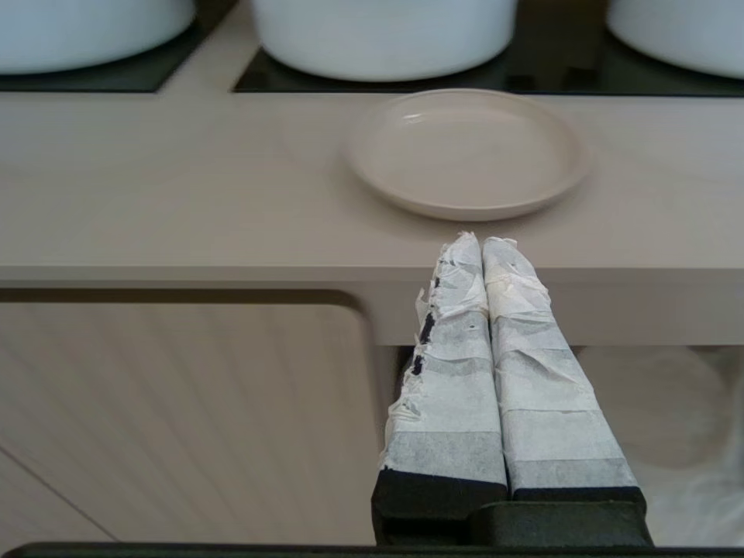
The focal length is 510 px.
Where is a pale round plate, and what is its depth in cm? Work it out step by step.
Location: (466, 153)
Edge pixels: (346, 155), (587, 155)
Size in pixels = 587 - 346 = 241 px
Actual size: about 19.6 cm
Distance = focal length * actual size / size in pixels = 510 * 19.6 / 241 = 41.5 cm
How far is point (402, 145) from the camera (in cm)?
45.2
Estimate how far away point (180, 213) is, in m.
0.38
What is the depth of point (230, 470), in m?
0.54
